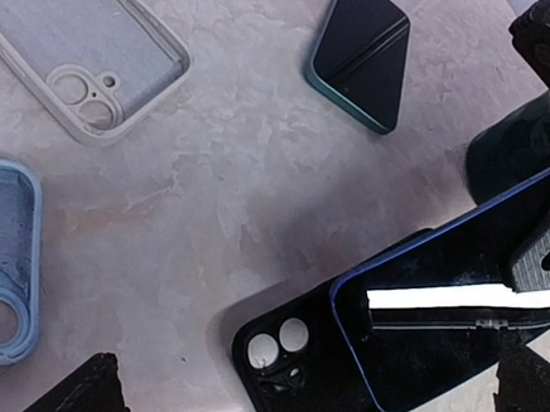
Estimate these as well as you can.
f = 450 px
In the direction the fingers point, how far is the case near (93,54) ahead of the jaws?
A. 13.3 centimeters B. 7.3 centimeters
A
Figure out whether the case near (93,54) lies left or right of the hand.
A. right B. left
B
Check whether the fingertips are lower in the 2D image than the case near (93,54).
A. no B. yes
B
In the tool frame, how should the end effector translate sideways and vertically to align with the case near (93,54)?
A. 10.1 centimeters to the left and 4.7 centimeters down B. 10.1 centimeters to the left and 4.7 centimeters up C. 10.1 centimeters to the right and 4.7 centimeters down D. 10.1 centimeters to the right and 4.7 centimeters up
B
